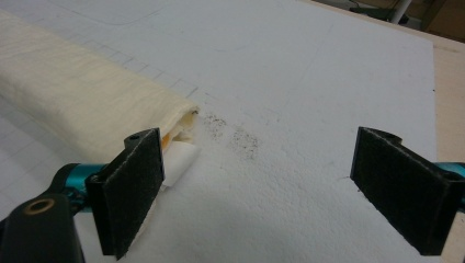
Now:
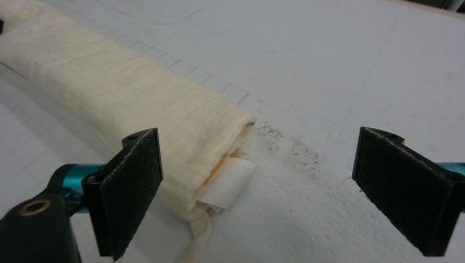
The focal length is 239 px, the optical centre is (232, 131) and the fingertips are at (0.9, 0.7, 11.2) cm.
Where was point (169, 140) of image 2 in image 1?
[114, 127]
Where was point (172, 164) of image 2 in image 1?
[115, 147]
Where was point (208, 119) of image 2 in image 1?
[153, 108]
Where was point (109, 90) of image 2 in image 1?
[55, 83]
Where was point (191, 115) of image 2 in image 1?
[137, 105]
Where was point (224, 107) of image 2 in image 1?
[168, 97]
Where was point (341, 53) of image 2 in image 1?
[284, 52]
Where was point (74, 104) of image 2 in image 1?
[17, 96]
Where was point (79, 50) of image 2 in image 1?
[24, 46]
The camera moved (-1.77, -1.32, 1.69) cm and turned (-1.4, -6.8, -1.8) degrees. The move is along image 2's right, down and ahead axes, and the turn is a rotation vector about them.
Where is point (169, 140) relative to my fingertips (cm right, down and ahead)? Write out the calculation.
Same point in image 1: (114, 127)
Lens distortion: small
With the camera's turn undone = (114, 127) rotated by (1.4, 6.8, 1.8) degrees = (148, 118)
Disparity in y = 118 - 140 = -22 px
Pixels from centre = 118 - 131 = -13 px
Depth = (focal length × move down - pixels from centre × move ahead) / disparity = (239 × (-1.32) - (-13) × 1.69) / (-22) = (-315.48 - (-21.97)) / (-22) = -293.51 / (-22) = 13.3 cm
Right of the camera = (x - centre x) × depth / focal length = (169 - 232) × 13.3 / 239 = -3.5 cm
Down from the camera = (y - centre y) × depth / focal length = (140 - 131) × 13.3 / 239 = 0.5 cm
From the fingertips = (right, down, depth) - fingertips = (-3.5, 0.5, 13.3) - (0.9, 0.7, 11.2) = (-4.4, -0.2, 2.1) cm
Would closing now pinch that exact spot? no
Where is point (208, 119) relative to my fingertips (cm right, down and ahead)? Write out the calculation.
Same point in image 1: (153, 108)
Lens distortion: small
With the camera's turn undone = (153, 108) rotated by (1.4, 6.8, 1.8) degrees = (184, 101)
Disparity in x = 184 - 208 = -24 px
Pixels from centre = 184 - 232 = -48 px
Depth = (focal length × move right - pixels from centre × move ahead) / disparity = (239 × (-1.77) - (-48) × 1.69) / (-24) = (-423.03 - (-81.12)) / (-24) = -341.91 / (-24) = 14.2 cm
Right of the camera = (x - centre x) × depth / focal length = (208 - 232) × 14.2 / 239 = -1.4 cm
Down from the camera = (y - centre y) × depth / focal length = (119 - 131) × 14.2 / 239 = -0.7 cm
From the fingertips = (right, down, depth) - fingertips = (-1.4, -0.7, 14.2) - (0.9, 0.7, 11.2) = (-2.3, -1.4, 3.0) cm
Would closing now pinch that exact spot? no
